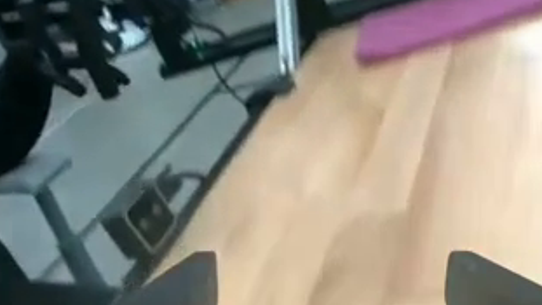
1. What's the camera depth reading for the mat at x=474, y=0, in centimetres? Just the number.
60.4
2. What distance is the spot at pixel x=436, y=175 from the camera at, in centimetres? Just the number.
38.4
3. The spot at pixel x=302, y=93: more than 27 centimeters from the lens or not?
Yes
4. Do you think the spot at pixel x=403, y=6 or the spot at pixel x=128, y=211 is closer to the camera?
spot at pixel x=128, y=211
